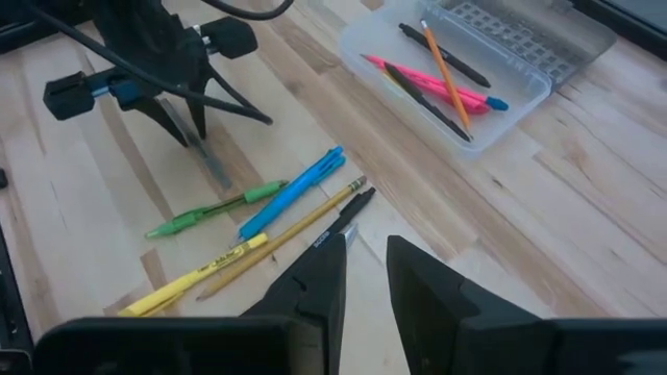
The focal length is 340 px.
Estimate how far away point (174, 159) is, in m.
0.36
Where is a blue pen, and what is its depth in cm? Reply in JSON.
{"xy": [329, 163], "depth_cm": 34.6}
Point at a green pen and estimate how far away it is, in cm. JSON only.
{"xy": [186, 220], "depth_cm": 32.1}
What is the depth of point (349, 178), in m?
0.35
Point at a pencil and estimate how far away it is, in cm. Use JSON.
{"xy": [242, 266], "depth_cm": 30.3}
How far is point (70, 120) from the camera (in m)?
0.39
